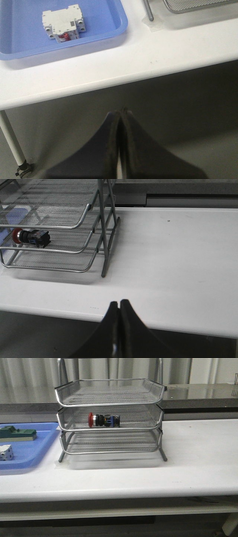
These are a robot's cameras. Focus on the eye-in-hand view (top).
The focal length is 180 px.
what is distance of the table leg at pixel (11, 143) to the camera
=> approximately 29.2 inches
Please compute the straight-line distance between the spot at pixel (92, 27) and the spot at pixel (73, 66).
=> approximately 4.1 inches
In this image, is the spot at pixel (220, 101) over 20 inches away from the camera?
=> yes
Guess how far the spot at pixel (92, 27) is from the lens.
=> approximately 15.5 inches
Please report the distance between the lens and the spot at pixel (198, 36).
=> approximately 14.6 inches
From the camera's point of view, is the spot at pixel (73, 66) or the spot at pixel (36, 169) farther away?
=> the spot at pixel (36, 169)
